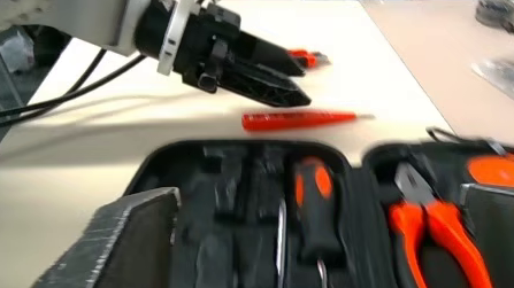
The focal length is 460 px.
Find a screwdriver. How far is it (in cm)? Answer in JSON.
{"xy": [313, 177], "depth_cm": 30.3}
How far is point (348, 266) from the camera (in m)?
0.252
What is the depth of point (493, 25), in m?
0.667
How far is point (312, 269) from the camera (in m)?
0.253
